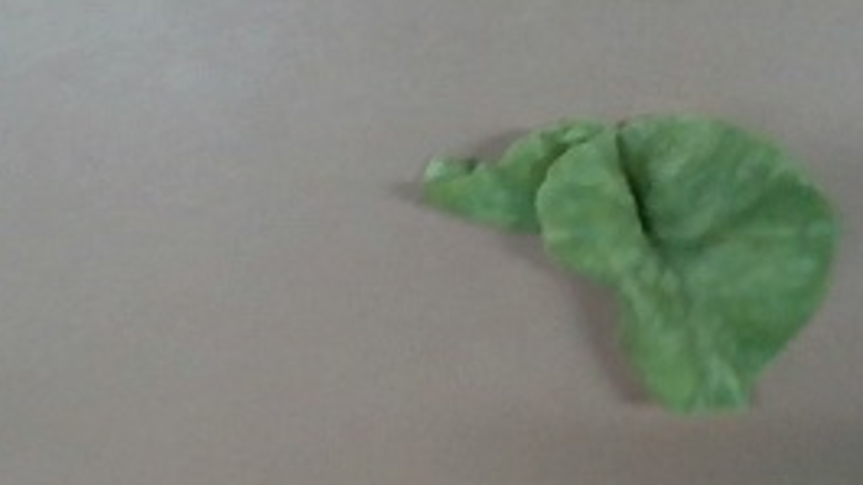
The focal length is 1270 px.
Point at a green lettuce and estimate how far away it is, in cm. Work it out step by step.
Position in the image: (695, 219)
Opposite edges: (553, 128), (790, 337)
Size in the image = √((790 − 553)² + (337 − 128)²) = 316 px
Real size ≈ 11.3 cm
Distance = focal length × real size ÷ size in the image = 1270 × 11.3 ÷ 316 = 45.4 cm
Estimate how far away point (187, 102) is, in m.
0.444
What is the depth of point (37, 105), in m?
0.445
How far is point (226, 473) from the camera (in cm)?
47.6
